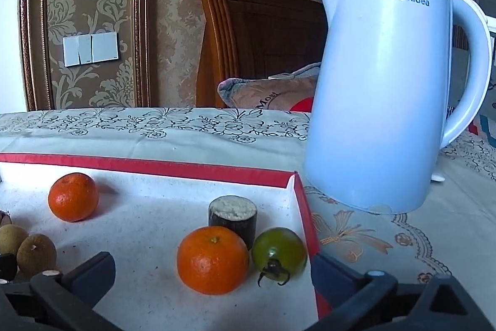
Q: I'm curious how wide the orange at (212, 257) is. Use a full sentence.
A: The orange at (212, 257) is approximately 4.2 centimetres in width.
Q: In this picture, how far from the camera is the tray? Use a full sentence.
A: The camera is separated from the tray by 26.7 centimetres.
